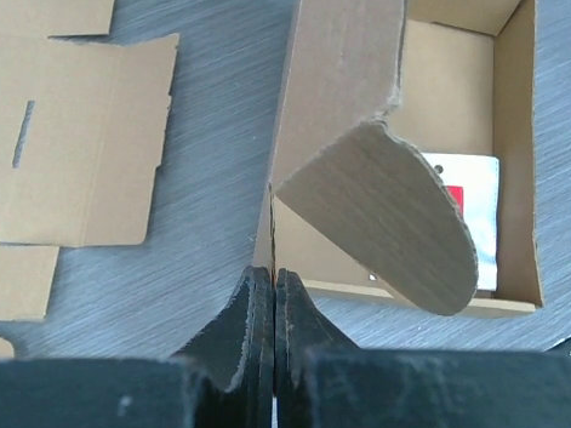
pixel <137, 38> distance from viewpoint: 41 centimetres
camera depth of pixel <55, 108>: 39 centimetres
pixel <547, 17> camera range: 45 centimetres
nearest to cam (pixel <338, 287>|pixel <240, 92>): pixel <338, 287>
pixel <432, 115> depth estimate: 40 centimetres
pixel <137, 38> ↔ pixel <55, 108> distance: 9 centimetres
